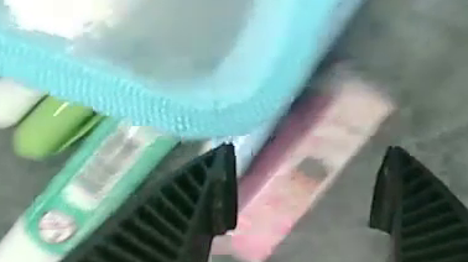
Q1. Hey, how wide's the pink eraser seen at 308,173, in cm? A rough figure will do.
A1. about 2 cm

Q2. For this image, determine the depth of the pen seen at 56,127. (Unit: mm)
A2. about 150 mm

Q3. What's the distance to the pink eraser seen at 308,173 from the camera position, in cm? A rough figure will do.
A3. about 15 cm

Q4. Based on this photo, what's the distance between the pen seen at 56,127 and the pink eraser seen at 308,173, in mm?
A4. about 69 mm

